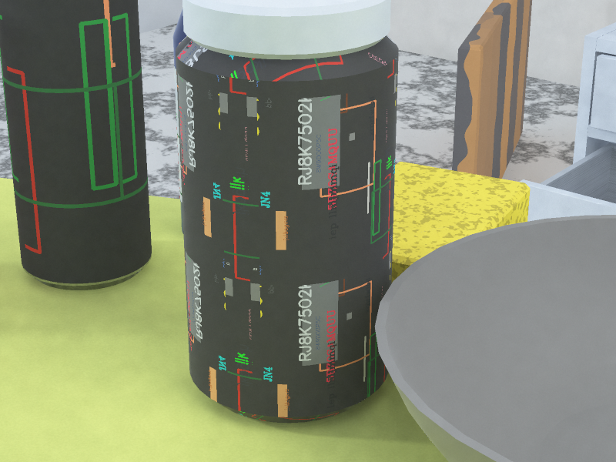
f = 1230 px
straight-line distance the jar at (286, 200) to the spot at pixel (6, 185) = 0.269 metres
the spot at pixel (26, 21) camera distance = 0.445 metres
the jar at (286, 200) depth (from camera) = 0.364 metres
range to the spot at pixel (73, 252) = 0.479 metres
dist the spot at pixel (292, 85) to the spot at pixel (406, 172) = 0.165 metres
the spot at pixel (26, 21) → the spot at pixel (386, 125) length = 0.151 metres
